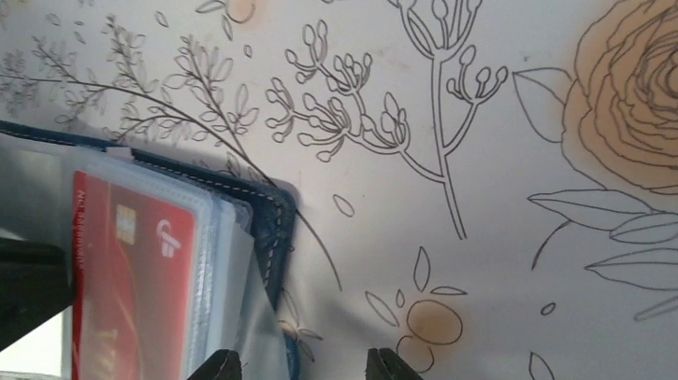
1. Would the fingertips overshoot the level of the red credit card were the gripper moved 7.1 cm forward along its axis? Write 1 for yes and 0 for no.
1
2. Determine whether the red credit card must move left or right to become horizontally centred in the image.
Right.
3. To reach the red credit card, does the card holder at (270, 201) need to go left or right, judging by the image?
Left.
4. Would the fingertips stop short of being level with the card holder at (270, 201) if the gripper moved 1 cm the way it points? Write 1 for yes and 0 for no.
1
